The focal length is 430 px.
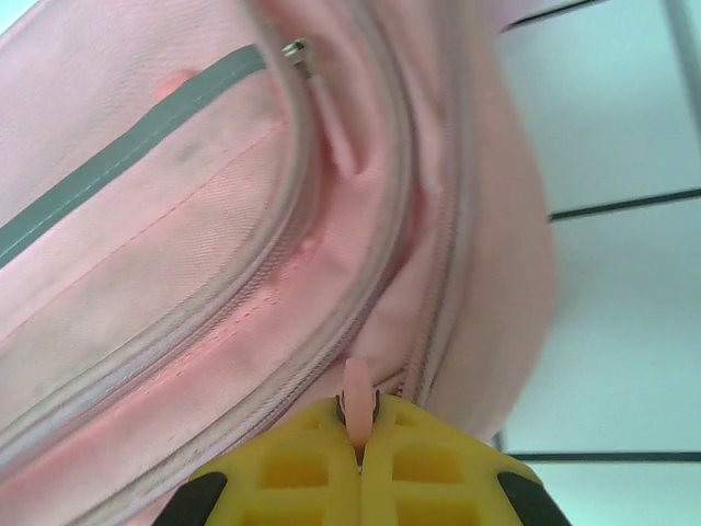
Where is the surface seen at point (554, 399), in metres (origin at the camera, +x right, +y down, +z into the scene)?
(0.085, 0.055, 0.179)

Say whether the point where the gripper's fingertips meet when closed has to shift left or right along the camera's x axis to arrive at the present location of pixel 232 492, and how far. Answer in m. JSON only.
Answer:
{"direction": "left", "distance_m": 0.018}

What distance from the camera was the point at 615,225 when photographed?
18.2cm

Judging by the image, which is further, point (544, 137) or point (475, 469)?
point (544, 137)

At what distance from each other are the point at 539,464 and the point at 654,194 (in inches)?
4.80

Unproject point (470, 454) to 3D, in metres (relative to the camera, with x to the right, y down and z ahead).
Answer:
(0.019, 0.029, 0.067)

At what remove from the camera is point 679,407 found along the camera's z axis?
164mm

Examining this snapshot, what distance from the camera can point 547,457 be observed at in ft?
0.580

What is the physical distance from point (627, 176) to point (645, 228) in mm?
24

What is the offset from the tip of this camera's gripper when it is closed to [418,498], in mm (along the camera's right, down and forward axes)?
(7, -4, -36)

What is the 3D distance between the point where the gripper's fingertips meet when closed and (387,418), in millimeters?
14

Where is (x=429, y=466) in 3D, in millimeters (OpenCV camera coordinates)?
(13, 32, 70)

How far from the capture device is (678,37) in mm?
185

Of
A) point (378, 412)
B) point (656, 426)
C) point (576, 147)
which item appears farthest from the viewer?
point (576, 147)

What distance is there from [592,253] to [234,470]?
0.173m

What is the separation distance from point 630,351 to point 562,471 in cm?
5.6

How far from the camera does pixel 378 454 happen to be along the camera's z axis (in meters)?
0.068

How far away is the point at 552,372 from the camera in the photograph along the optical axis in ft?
0.594

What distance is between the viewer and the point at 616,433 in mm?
170

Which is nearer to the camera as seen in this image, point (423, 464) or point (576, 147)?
point (423, 464)

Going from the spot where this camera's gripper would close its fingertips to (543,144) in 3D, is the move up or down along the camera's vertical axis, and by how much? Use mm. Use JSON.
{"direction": "up", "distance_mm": 91}

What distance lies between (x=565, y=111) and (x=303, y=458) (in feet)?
0.638

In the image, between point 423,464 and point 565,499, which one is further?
point 565,499

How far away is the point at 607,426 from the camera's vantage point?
0.171 m

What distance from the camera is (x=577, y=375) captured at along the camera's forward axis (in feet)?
0.583

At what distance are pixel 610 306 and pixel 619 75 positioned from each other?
103mm

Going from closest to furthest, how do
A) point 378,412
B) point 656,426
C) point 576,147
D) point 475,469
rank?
point 475,469
point 378,412
point 656,426
point 576,147
